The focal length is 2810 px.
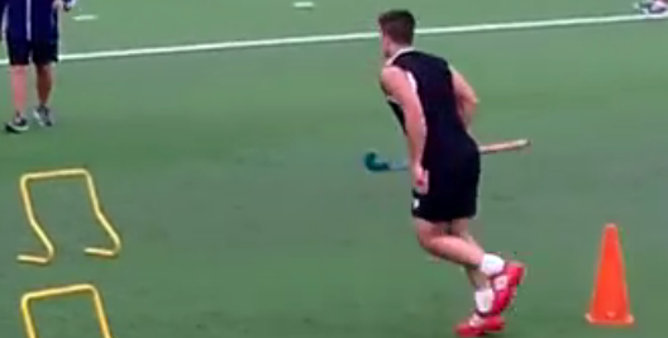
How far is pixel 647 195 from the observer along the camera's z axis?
18634 millimetres

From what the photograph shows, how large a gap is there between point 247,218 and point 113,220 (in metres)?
0.87

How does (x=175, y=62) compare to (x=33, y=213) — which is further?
(x=175, y=62)

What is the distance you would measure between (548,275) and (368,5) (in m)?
16.4

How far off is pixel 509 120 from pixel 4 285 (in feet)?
26.0

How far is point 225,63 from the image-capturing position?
26118mm

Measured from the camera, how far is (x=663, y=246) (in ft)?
55.1

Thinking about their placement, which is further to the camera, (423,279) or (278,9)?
(278,9)

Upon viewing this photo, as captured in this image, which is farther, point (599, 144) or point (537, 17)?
point (537, 17)

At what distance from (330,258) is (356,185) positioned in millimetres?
2840

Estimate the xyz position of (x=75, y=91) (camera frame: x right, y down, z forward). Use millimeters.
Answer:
(-2210, -660, 23967)

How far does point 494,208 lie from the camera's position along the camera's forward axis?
18038 mm

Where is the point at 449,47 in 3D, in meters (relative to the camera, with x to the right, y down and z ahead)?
(1.13, -1.19, 27.58)

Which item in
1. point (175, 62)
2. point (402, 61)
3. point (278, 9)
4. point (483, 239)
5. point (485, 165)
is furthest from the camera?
point (278, 9)

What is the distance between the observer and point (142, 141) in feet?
68.8

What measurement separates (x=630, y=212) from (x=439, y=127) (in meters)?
4.13

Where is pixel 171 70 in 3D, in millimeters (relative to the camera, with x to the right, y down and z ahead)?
(-1480, -899, 25580)

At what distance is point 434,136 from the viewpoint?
1412 cm

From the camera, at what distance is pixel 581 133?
21.6m

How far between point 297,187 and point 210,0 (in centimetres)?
1367

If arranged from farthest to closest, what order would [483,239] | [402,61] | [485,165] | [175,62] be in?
[175,62] → [485,165] → [483,239] → [402,61]

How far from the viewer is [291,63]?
26225 millimetres

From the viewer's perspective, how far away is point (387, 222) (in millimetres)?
17537
